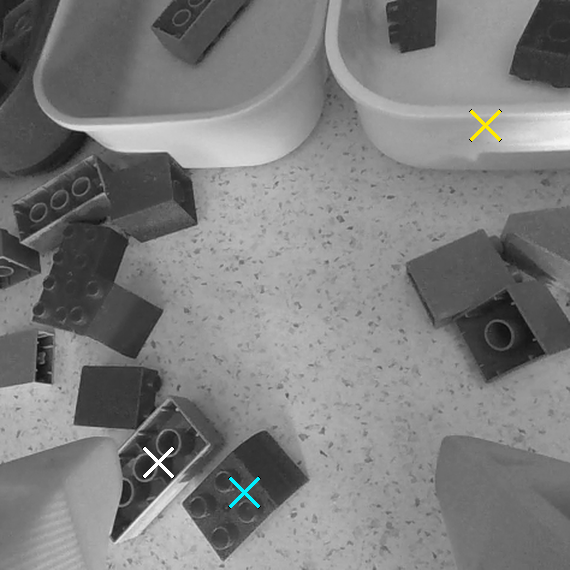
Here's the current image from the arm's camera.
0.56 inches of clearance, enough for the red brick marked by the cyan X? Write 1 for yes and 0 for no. 0
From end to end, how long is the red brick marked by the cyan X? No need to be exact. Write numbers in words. Two inches.
